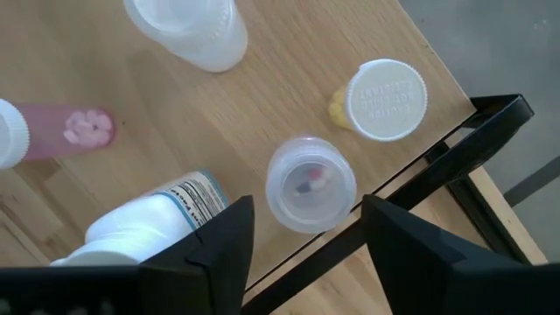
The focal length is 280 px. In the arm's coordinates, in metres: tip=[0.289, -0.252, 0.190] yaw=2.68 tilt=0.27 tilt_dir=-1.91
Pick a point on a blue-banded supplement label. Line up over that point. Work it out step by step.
Blue-banded supplement label: at (195, 192)
Where the gripper would land: (307, 183)
Offset right in the image ≈ -0.049 m
Offset up in the image ≈ 0.002 m
Image right, in the arm's axes = (cos(yaw), sin(yaw)) = (cos(2.68), sin(2.68)) = (-0.895, 0.445)
Image up, in the arm's axes = (-sin(yaw), cos(yaw)) = (-0.445, -0.895)
Move = offset right · image right + offset up · image up = -0.049 · (-0.895, 0.445) + 0.002 · (-0.445, -0.895) = (0.043, -0.024) m
New position = tip + move = (0.289, -0.252) + (0.043, -0.024) = (0.332, -0.276) m
Distance to move = √(0.043² + (-0.024)²) = 0.049 m
Already lined up (within 0.02 m)? 0.049 ≥ 0.02, so no
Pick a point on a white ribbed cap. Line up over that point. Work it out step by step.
White ribbed cap: at (14, 130)
Where the gripper would land: (307, 183)
Offset right in the image ≈ -0.102 m
Offset up in the image ≈ 0.028 m
Image right, in the arm's axes = (cos(yaw), sin(yaw)) = (cos(2.68), sin(2.68)) = (-0.895, 0.445)
Image up, in the arm's axes = (-sin(yaw), cos(yaw)) = (-0.445, -0.895)
Move = offset right · image right + offset up · image up = -0.102 · (-0.895, 0.445) + 0.028 · (-0.445, -0.895) = (0.079, -0.070) m
New position = tip + move = (0.289, -0.252) + (0.079, -0.070) = (0.368, -0.322) m
Distance to move = √(0.079² + (-0.070)²) = 0.106 m
Already lined up (within 0.02 m)? 0.106 ≥ 0.02, so no
